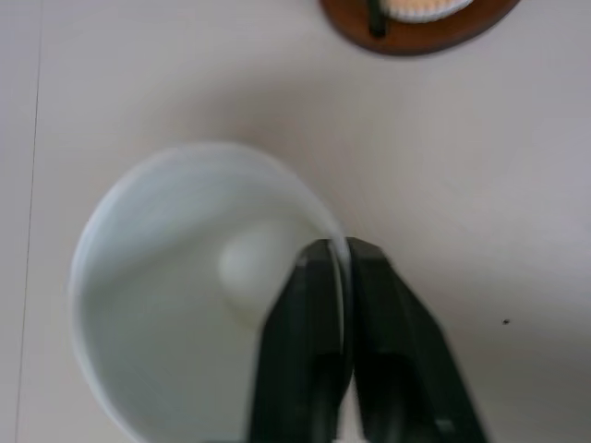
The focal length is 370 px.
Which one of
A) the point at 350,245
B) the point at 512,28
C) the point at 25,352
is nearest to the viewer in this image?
the point at 350,245

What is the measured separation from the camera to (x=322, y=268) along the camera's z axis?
0.075 metres

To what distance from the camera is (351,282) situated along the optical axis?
7.7 cm

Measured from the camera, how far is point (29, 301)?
0.857ft

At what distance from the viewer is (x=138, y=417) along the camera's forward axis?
8.2 centimetres

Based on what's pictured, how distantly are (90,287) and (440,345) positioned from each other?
0.269ft

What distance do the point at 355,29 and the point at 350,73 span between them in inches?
0.80

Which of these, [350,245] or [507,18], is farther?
[507,18]

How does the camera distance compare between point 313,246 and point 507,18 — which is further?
point 507,18

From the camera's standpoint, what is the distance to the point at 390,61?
0.579ft

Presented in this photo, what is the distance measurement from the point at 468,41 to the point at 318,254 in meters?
0.145

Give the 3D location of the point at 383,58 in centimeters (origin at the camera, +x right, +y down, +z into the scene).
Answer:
(4.3, -8.1, 17.8)

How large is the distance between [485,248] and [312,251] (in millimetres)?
106

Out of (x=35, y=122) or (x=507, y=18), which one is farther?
(x=35, y=122)

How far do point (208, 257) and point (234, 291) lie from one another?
0.68 inches

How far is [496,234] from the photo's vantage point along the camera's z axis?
0.504 ft

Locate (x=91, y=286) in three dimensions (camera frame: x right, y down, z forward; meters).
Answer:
(-0.052, 0.016, 0.091)

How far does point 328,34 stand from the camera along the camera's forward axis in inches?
7.40

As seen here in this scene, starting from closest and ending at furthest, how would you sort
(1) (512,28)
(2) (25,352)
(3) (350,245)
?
1. (3) (350,245)
2. (1) (512,28)
3. (2) (25,352)

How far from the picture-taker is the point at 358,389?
2.71 inches

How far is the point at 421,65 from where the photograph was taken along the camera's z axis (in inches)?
6.75

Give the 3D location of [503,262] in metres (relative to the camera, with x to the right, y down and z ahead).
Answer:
(0.087, 0.016, 0.152)
